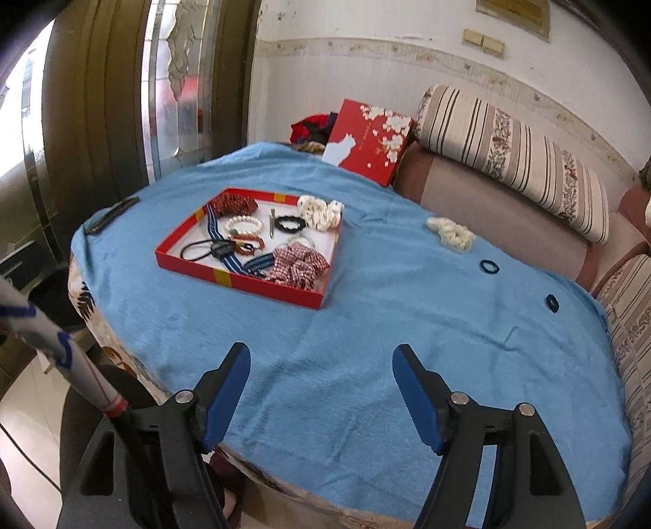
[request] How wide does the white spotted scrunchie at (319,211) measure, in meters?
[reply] Maybe 0.084m.
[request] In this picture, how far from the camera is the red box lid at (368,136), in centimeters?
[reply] 65.3cm, roughly.
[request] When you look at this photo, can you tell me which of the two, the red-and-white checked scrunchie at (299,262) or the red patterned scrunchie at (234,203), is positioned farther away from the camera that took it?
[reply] That would be the red patterned scrunchie.
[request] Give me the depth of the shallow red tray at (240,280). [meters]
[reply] Roughly 0.313m from the viewpoint.
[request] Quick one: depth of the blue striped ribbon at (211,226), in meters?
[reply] Estimated at 0.396m.
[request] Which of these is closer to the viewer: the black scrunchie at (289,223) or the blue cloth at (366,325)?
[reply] The blue cloth.
